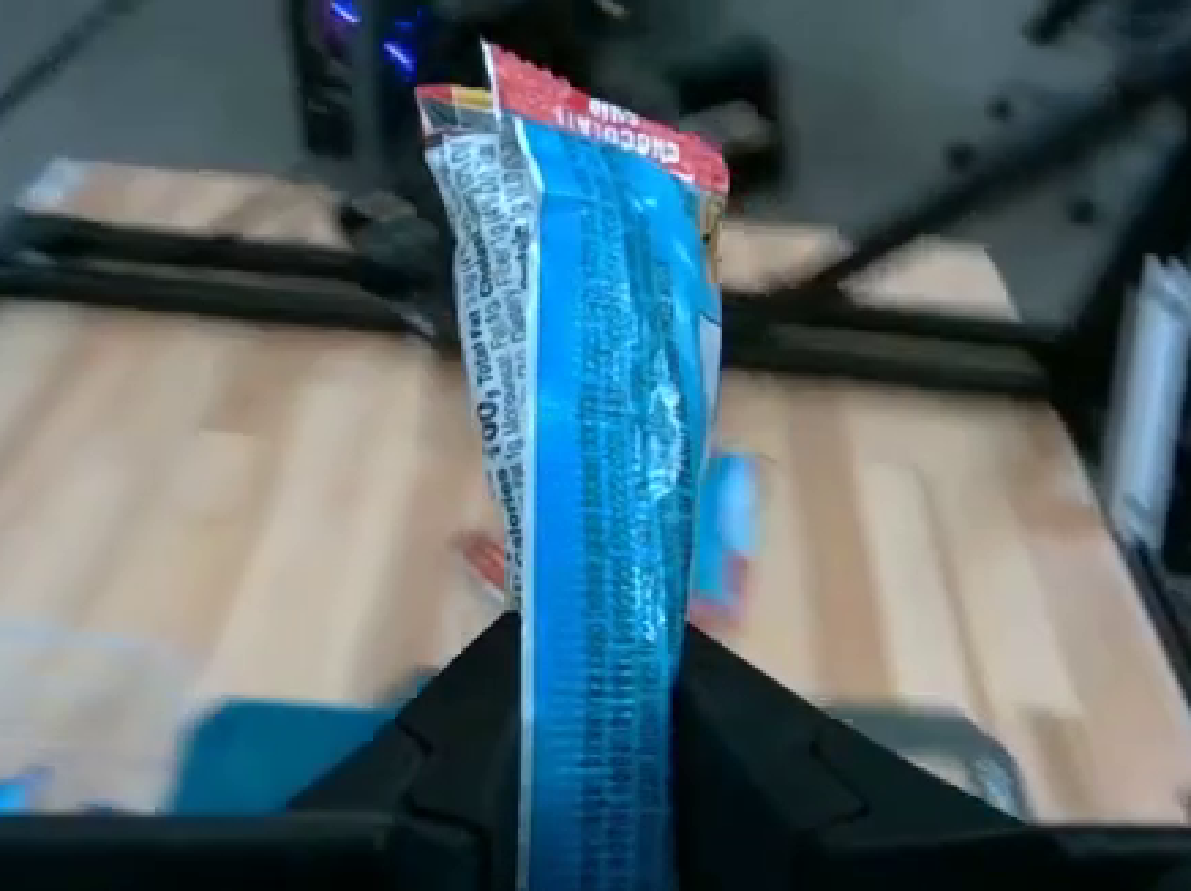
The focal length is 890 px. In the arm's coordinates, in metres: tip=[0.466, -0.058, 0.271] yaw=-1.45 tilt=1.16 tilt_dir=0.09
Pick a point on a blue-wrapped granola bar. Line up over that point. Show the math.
Blue-wrapped granola bar: at (584, 382)
Where the gripper would land: (592, 653)
Error right in the image ~ -0.004 m
Error up in the image ~ 0.008 m
Image right, in the arm's axes = (cos(yaw), sin(yaw)) = (cos(-1.45), sin(-1.45)) = (0.121, -0.993)
Image up, in the arm's axes = (-sin(yaw), cos(yaw)) = (0.993, 0.121)
Move = error right * image right + error up * image up = -0.004 * (0.121, -0.993) + 0.008 * (0.993, 0.121) = (0.007, 0.005) m
New position = tip + move = (0.466, -0.058) + (0.007, 0.005) = (0.473, -0.053) m
Distance to move = sqrt(0.007**2 + 0.005**2) = 0.009 m
Lined up to begin with (within 0.02 m)? 0.009 < 0.02, so yes
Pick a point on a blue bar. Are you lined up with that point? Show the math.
Blue bar: at (592, 679)
Where the gripper would land: (592, 653)
Error right in the image ~ -0.003 m
Error up in the image ~ -0.018 m
Image right, in the arm's axes = (cos(yaw), sin(yaw)) = (cos(-1.45), sin(-1.45)) = (0.121, -0.993)
Image up, in the arm's axes = (-sin(yaw), cos(yaw)) = (0.993, 0.121)
Move = error right * image right + error up * image up = -0.003 * (0.121, -0.993) + (-0.018) * (0.993, 0.121) = (-0.018, 0.001) m
New position = tip + move = (0.466, -0.058) + (-0.018, 0.001) = (0.448, -0.057) m
Distance to move = sqrt((-0.018)**2 + 0.001**2) = 0.018 m
Lined up (within 0.02 m)? 0.018 < 0.02, so yes
